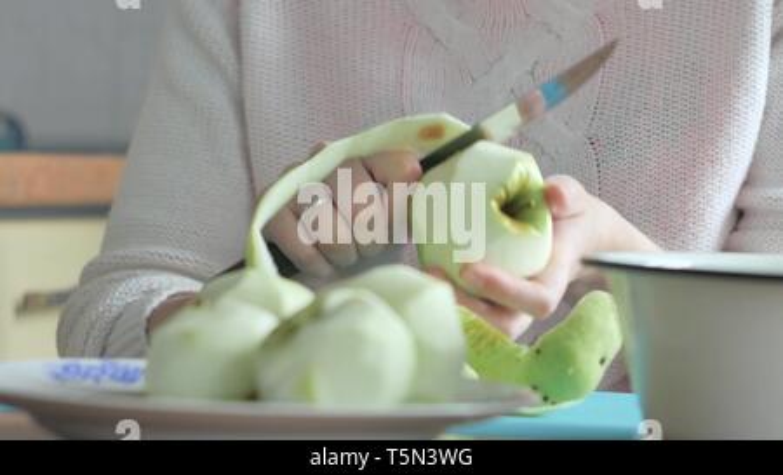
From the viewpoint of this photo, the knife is 115.8 centimeters away.
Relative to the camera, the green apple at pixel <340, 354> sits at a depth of 92.9 centimeters.
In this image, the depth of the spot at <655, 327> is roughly 106.4 centimeters.
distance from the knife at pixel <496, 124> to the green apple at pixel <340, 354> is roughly 26.1 centimeters
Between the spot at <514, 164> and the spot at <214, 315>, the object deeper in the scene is the spot at <514, 164>.
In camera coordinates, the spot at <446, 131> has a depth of 120.9 centimeters.
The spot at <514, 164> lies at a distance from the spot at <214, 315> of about 26.5 centimeters.
